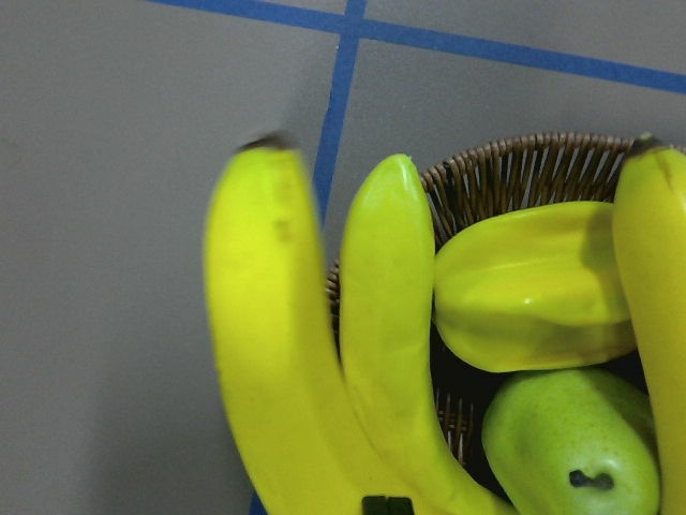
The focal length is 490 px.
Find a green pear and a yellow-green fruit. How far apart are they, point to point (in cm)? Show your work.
Green pear: pixel (567, 452), depth ≈ 16.1 cm
Yellow-green fruit: pixel (526, 283), depth ≈ 17.9 cm
Offset in the image plane ≈ 5.4 cm
Depth offset = 17.9 - 16.1 = 1.8 cm
Total distance = √(offset in the image plane² + depth offset²) = √(5.4² + 1.8²) = 5.7 cm
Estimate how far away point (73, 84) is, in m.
0.254
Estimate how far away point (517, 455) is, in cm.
17.4
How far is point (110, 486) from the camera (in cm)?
24.4
